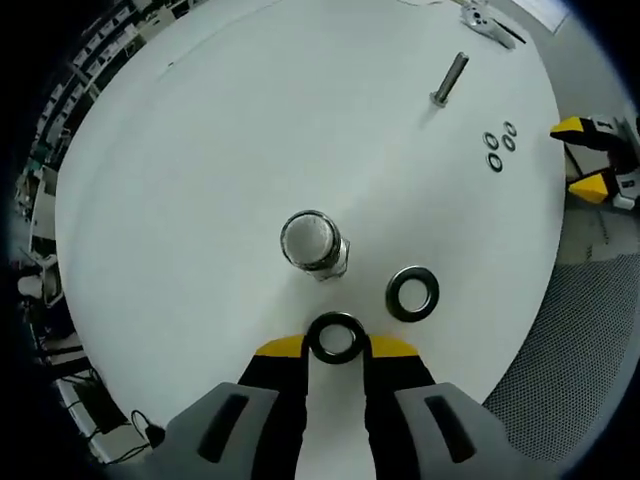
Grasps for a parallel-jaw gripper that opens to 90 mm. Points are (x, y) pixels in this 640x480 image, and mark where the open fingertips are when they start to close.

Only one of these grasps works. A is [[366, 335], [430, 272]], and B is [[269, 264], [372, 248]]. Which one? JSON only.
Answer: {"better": "B", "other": "misses"}

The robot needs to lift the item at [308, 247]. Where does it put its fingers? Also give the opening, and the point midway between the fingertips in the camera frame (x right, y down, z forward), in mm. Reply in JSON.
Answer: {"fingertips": [[285, 281], [352, 217]], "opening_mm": 42, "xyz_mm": [-6, 2, 94]}

